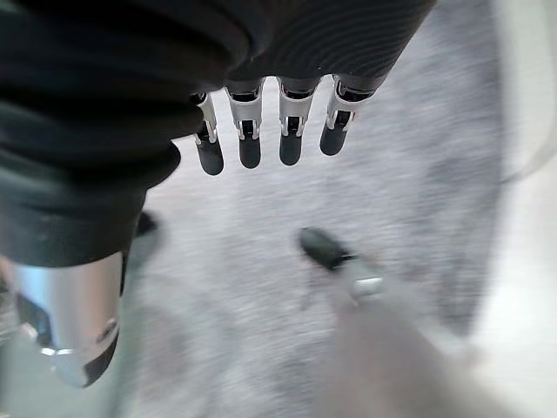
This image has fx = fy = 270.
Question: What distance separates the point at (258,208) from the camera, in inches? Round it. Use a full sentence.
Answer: Along the camera's viewing axis, the point at (258,208) is 26 inches out.

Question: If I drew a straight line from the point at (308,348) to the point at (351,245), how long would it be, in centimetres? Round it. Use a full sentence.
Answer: The straight-line distance between the point at (308,348) and the point at (351,245) is 24 centimetres.

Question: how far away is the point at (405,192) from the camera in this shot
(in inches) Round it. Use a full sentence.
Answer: The z-distance from the camera to the point at (405,192) is 24 inches.

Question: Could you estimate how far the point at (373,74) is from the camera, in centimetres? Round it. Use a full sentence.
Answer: The distance from the camera to the point at (373,74) is 10 centimetres.

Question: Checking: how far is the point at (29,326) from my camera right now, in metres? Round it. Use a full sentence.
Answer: The point at (29,326) sits 0.07 metres from the camera.

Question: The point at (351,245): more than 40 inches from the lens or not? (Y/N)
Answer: N

